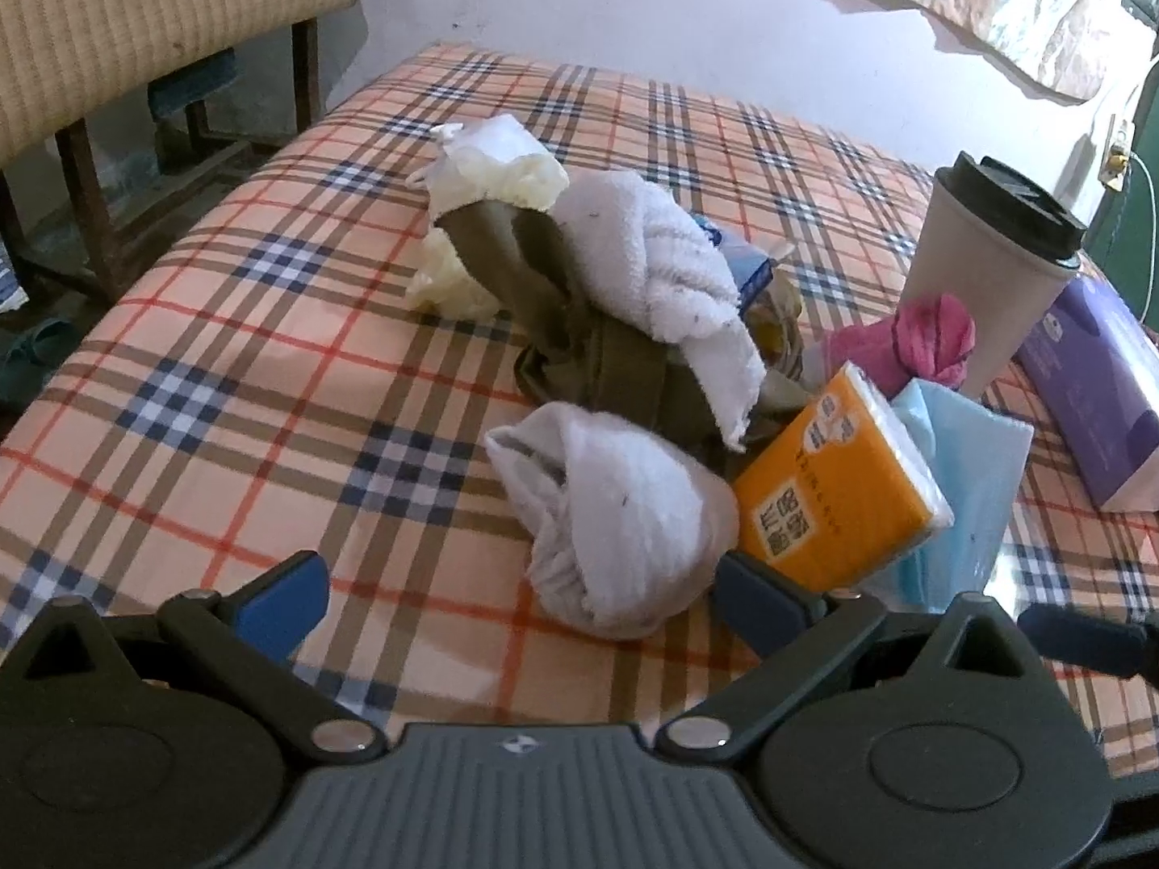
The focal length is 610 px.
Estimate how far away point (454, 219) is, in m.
0.200
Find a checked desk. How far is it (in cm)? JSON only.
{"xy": [204, 385], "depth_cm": 21.8}
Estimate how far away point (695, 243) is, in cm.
19.5
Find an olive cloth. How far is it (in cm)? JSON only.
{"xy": [592, 361], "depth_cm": 20.2}
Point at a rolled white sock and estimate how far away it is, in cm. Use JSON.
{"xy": [608, 514], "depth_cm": 15.5}
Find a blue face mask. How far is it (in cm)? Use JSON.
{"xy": [971, 482], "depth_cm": 15.4}
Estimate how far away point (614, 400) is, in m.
0.192
